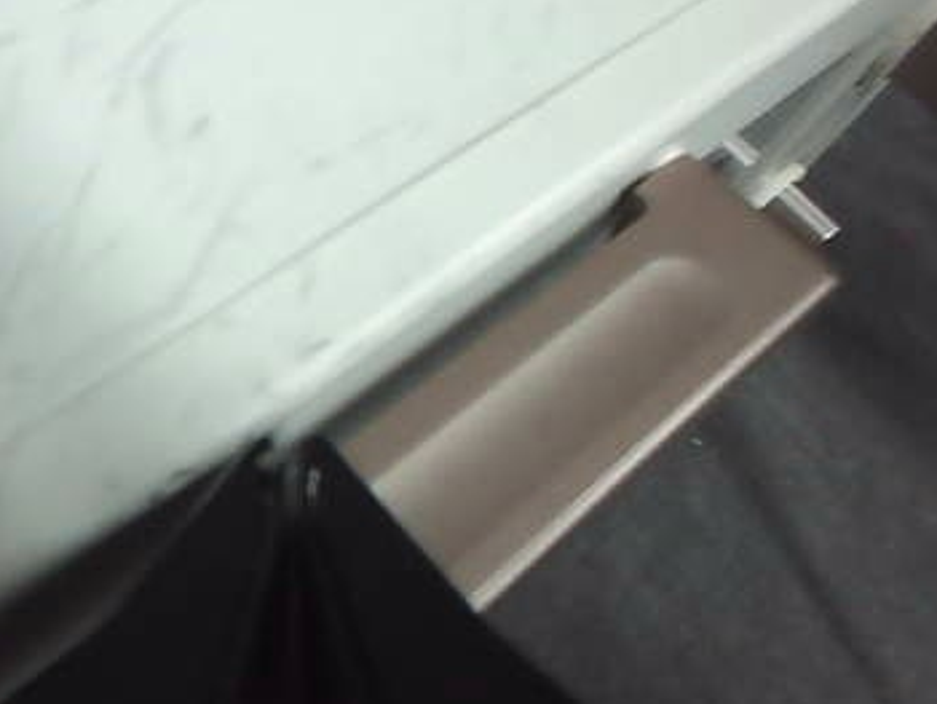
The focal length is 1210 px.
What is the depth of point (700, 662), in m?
0.33
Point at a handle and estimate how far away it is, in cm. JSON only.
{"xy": [592, 386], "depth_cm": 14.7}
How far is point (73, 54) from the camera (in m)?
0.14
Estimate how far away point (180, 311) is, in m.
0.13
